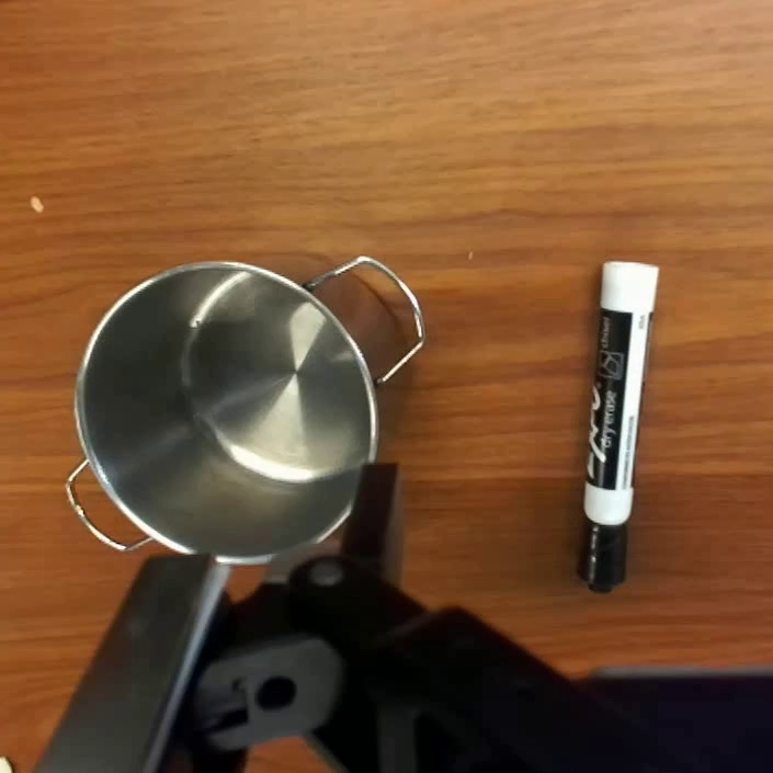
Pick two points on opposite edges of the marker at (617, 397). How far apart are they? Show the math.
True span ≈ 12.4 cm
Opposite edges: (599, 591), (631, 262)
Span in the image = √((631 - 599)² + (591 - 262)²) = 331 px
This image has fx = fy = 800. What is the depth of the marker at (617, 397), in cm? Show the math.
Distance from the camera = focal length × true span / span in the image = 800 × 12.4 / 331 = 30.0 cm
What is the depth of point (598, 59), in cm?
27.5
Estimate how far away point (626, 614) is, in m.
0.32
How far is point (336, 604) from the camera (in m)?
0.11
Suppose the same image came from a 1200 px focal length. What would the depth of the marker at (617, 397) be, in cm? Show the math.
Distance from the camera = focal length × true span / span in the image = 1200 × 12.4 / 331 = 45.0 cm
